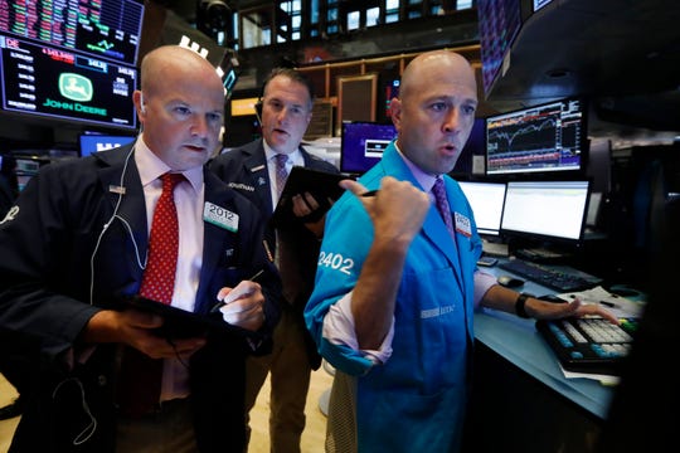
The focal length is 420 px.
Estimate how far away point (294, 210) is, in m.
1.330
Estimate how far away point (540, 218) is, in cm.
173.4
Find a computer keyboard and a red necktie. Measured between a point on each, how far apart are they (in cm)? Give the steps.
Computer keyboard: pixel (549, 276), depth ≈ 145.7 cm
Red necktie: pixel (156, 290), depth ≈ 94.4 cm
Difference in the image plane ≈ 112.6 cm
Depth difference = 145.7 - 94.4 = 51.3 cm
Distance = sqrt(difference in the image plane^2 + depth difference^2) = sqrt(112.6^2 + 51.3^2) = 123.7 cm
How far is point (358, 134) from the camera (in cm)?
232.7
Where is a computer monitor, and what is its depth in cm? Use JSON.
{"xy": [538, 139], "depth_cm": 178.9}
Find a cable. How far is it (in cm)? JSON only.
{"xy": [108, 224], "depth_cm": 90.1}
